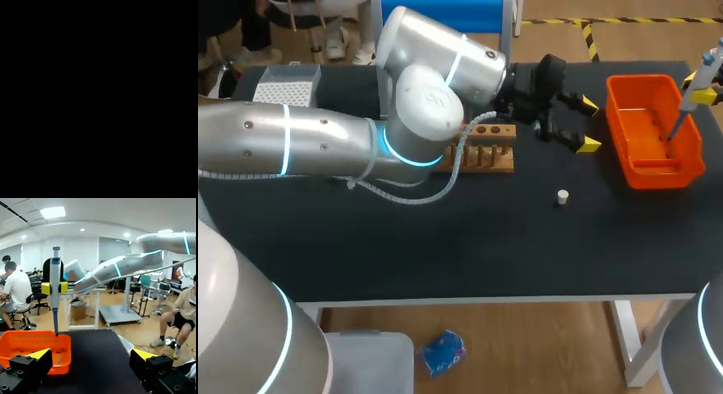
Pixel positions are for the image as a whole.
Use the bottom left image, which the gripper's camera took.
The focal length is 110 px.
For this image, is the camera closer to the pipette at x=55, y=285 or not, when compared with the bin at x=19, y=343? Reply YES or NO.
YES.
Is pixel x=13, y=236 nearer the camera than pixel x=74, y=309, or is it the reverse?
pixel x=74, y=309
If I'm looking through this camera, how far away is pixel x=111, y=368? Measure in m.
0.31
What's the spatial distance between the bin at x=19, y=343 and pixel x=111, y=368? Measure in m.
0.39
Report the depth value at pixel x=12, y=246. Measure in m.
3.71
Q: distance between the pipette at x=55, y=285 and pixel x=115, y=231? Measure in m.
4.39
Do you think pixel x=19, y=231 or pixel x=46, y=391 is closer to the camera?
pixel x=46, y=391
